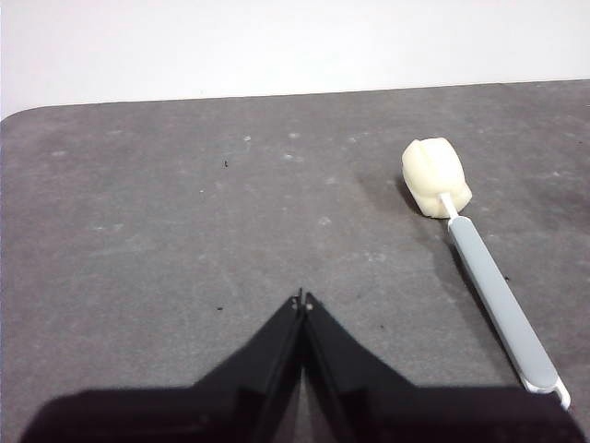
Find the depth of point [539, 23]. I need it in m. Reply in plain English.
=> Around 0.724 metres.
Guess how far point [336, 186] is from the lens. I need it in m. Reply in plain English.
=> Depth: 0.456 metres.
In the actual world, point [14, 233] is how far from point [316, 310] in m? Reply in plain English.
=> ~0.381 metres
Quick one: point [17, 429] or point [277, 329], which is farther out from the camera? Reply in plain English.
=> I think point [17, 429].
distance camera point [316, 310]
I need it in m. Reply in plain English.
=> Somewhere near 0.115 metres.
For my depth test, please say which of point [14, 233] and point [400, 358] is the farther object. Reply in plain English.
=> The more distant is point [14, 233].
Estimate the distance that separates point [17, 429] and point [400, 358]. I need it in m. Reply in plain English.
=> ~0.220 metres
